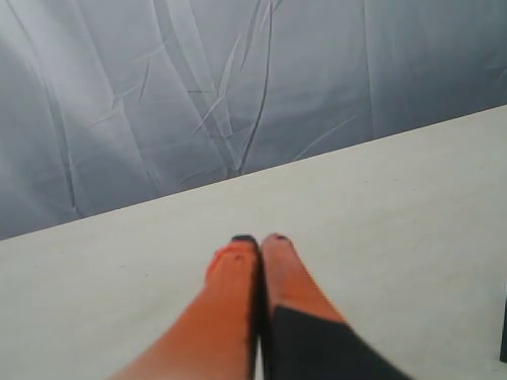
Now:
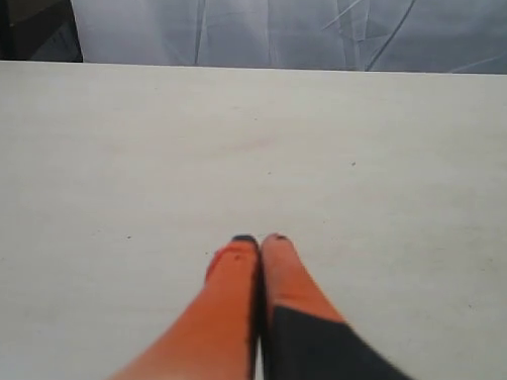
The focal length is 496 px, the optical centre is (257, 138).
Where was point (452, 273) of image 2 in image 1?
out of view
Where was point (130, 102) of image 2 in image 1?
[11, 294]
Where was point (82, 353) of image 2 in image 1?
out of view
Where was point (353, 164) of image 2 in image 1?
hidden
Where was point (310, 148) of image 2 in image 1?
hidden
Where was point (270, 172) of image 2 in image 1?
hidden
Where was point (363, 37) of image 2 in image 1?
[231, 133]
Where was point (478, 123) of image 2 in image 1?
[348, 211]
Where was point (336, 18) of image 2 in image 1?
[201, 123]
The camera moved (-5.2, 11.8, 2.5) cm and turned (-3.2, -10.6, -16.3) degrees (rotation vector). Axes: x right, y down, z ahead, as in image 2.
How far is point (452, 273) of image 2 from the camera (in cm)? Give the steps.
Same point in image 1: out of view, so can't triangulate
Depth by eye ≈ 36.9 cm
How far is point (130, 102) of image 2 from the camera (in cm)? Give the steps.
Same point in image 1: (11, 294)
Lens distortion: small
Corrected for the turn = (11, 294) rotated by (3.2, 10.6, 16.3) degrees = (92, 198)
Disparity in y = 198 − 102 = 96 px
Pixels from centre = 198 − 138 = 60 px
Depth = (focal length × move down − pixels from centre × move ahead) / disparity = (496 × 11.8 − 60 × 2.5) / 96 = (5852.8 − 150) / 96 = 5702.8 / 96 = 59.4 cm
